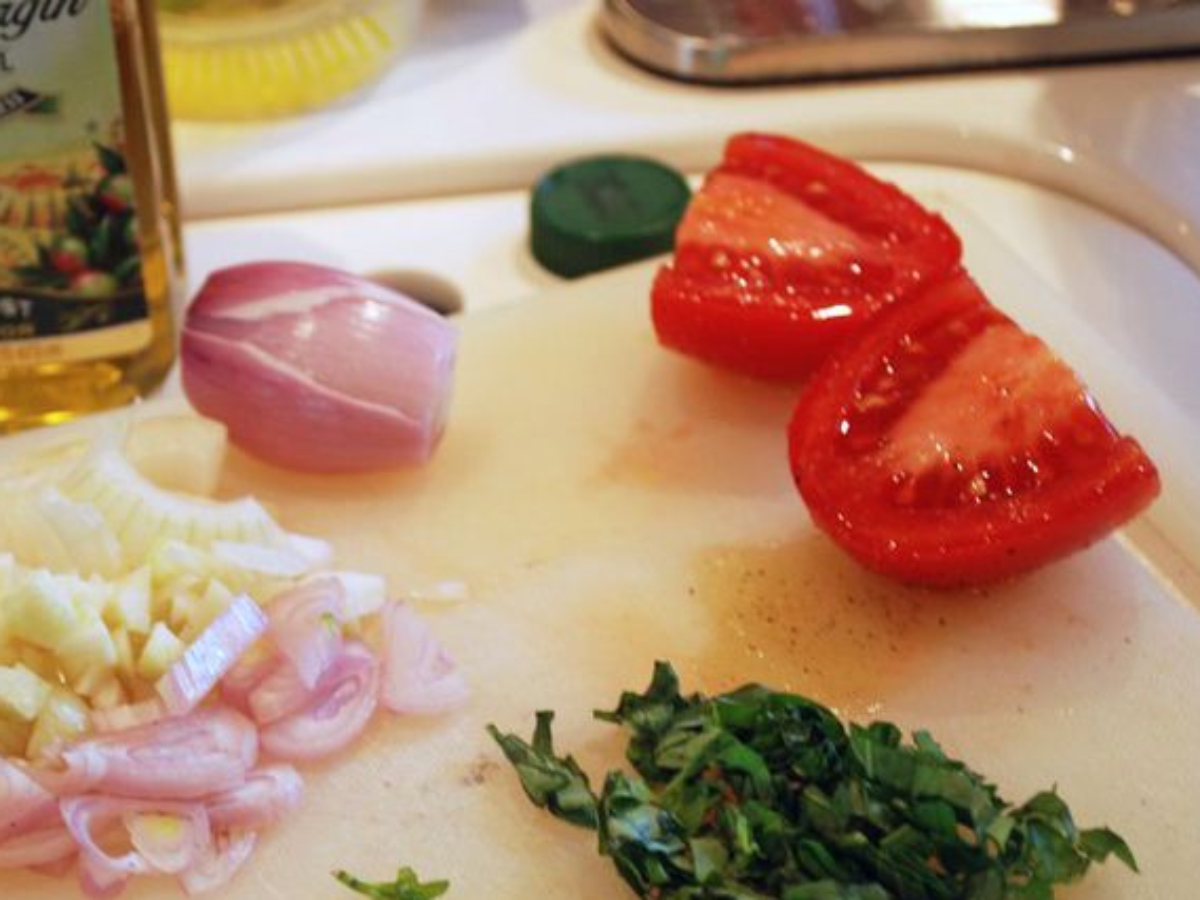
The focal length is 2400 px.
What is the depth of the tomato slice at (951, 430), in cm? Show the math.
Edges: (876, 320), (1084, 549)
Physical span ≈ 5.1 cm
Span in the image = sqrt((1084 - 876)^2 + (549 - 320)^2) = 309 px
Depth = focal length * physical span / span in the image = 2400 * 5.1 / 309 = 39.6 cm
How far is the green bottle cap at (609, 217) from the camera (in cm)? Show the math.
Edges: (529, 204), (688, 204)
Physical span ≈ 3.3 cm
Span in the image = 688 - 529 = 159 px
Depth = focal length * physical span / span in the image = 2400 * 3.3 / 159 = 49.8 cm
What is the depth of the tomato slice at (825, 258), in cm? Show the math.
Edges: (722, 152), (957, 270)
Physical span ≈ 4.8 cm
Span in the image = sqrt((957 - 722)^2 + (270 - 152)^2) = 263 px
Depth = focal length * physical span / span in the image = 2400 * 4.8 / 263 = 43.8 cm
